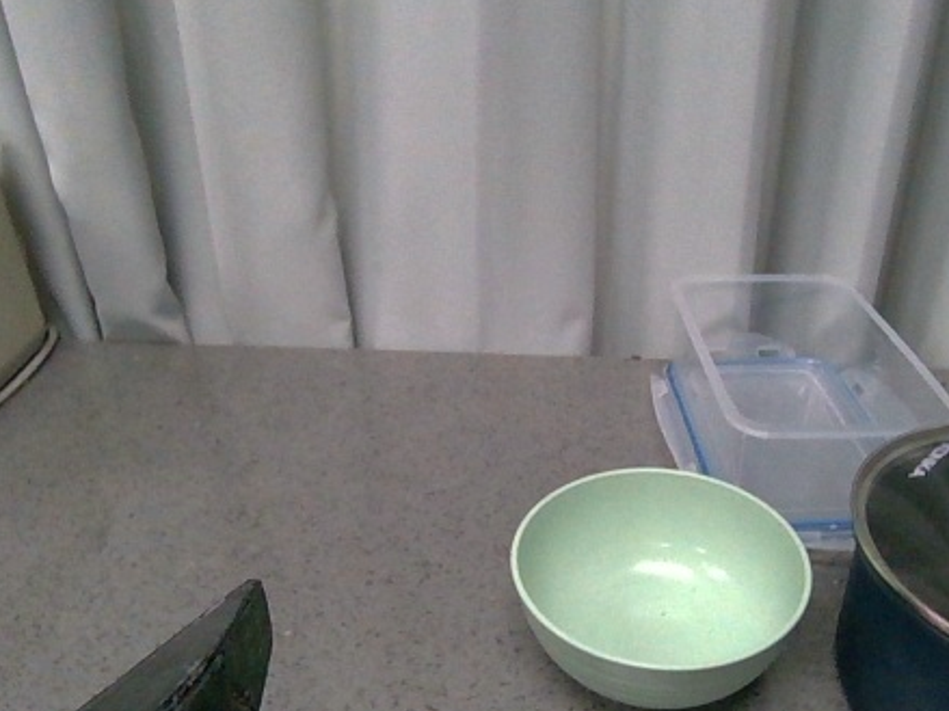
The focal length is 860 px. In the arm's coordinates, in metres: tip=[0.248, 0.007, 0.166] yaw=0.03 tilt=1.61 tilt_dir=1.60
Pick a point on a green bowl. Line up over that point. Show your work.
Green bowl: at (662, 580)
Spot straight below the gripper: below the picture
Offset right in the picture ≈ 0.051 m
Offset up in the picture ≈ 0.279 m
Picture right, in the arm's axes = (cos(yaw), sin(yaw)) = (cos(0.03), sin(0.03)) = (1.000, 0.030)
Picture up, in the arm's axes = (-sin(yaw), cos(yaw)) = (-0.030, 1.000)
Move = offset right × picture right + offset up × picture up = 0.051 × (1.000, 0.030) + 0.279 × (-0.030, 1.000) = (0.043, 0.281) m
New position = tip + move = (0.248, 0.007) + (0.043, 0.281) = (0.291, 0.288) m
Distance to move = √(0.043² + 0.281²) = 0.284 m
Lined up to begin with (within 0.02 m)? 0.284 ≥ 0.02, so no
